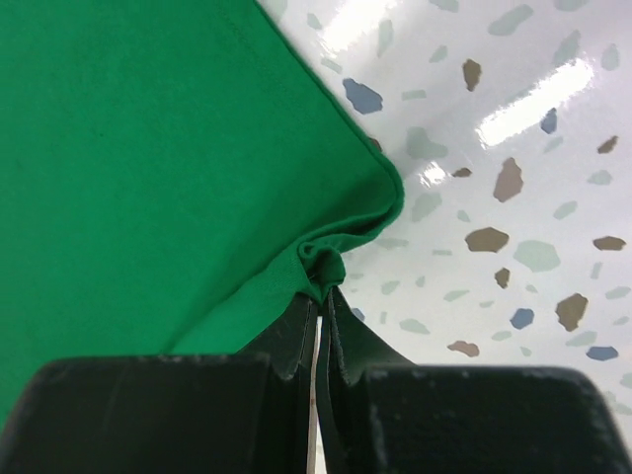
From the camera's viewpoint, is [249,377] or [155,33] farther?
[155,33]

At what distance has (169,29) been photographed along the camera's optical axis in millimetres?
189

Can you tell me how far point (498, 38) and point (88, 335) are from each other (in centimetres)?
36.7

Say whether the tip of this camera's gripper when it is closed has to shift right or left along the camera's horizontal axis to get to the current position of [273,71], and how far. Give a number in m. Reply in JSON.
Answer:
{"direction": "left", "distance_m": 0.023}

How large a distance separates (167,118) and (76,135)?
67 millimetres

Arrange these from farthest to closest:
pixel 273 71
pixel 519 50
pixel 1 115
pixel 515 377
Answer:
1. pixel 1 115
2. pixel 273 71
3. pixel 519 50
4. pixel 515 377

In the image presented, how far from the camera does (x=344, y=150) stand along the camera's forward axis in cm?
19.9

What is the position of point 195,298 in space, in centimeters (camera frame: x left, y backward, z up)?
(9.3, -28.0, -4.0)

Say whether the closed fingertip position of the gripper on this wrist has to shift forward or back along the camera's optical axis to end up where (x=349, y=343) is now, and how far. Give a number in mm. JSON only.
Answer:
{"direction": "back", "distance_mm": 63}

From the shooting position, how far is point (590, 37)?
154mm

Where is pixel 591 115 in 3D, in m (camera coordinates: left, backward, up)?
(-0.116, -0.167, 0.056)

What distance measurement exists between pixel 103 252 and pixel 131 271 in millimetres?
24

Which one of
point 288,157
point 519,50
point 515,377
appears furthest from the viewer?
point 288,157

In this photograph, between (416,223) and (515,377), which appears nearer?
(515,377)

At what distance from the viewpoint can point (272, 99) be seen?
0.640 ft

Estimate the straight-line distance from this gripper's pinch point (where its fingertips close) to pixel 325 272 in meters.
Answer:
0.010

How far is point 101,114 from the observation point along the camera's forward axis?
0.728ft

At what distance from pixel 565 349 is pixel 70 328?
14.96 inches

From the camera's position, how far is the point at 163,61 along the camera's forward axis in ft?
0.649

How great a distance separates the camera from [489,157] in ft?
0.609

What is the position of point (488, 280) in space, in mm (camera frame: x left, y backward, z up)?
(-93, -220, -21)

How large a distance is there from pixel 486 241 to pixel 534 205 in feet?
0.097

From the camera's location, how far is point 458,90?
174mm

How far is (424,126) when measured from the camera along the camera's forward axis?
0.609 feet

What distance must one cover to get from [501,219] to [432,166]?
46 millimetres

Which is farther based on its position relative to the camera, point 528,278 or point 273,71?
point 528,278

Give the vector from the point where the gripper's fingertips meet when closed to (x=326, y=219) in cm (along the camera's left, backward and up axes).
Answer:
(-0.3, -7.0, 3.1)
